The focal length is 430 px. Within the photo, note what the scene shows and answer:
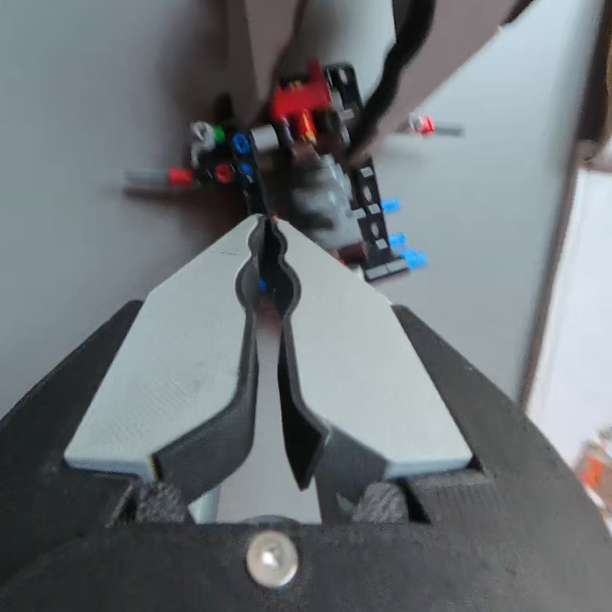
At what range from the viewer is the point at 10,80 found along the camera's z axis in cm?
13.6

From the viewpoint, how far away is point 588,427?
0.867 feet

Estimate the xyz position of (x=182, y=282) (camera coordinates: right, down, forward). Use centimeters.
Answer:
(-3.1, -0.7, 10.0)

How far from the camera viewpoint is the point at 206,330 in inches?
3.45

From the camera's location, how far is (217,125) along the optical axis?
0.160 meters

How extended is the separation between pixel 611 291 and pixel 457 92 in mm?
136

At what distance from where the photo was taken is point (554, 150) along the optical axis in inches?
8.35

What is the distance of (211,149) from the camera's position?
144 millimetres

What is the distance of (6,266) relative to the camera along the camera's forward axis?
0.500ft

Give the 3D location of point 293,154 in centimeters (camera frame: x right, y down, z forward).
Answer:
(-0.6, -5.5, 14.7)

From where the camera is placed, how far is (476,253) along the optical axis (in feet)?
0.706

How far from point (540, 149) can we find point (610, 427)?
16.6cm

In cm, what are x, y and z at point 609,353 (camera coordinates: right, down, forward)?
(16.2, 2.2, 25.3)

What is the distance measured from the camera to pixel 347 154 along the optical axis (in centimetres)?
16.1
